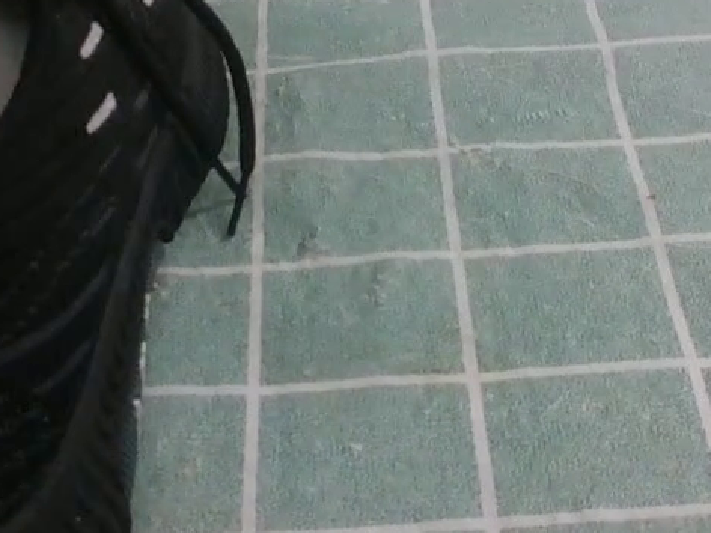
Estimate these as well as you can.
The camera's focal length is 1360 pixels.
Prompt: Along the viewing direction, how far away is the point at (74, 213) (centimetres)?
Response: About 25.0 centimetres.

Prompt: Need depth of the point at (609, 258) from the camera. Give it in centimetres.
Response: About 32.8 centimetres.

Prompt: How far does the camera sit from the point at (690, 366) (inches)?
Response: About 11.8 inches.

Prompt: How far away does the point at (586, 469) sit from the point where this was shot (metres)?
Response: About 0.282 metres.

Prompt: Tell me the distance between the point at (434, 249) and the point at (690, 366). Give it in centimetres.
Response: About 6.9 centimetres.

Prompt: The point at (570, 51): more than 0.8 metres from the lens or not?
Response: No.

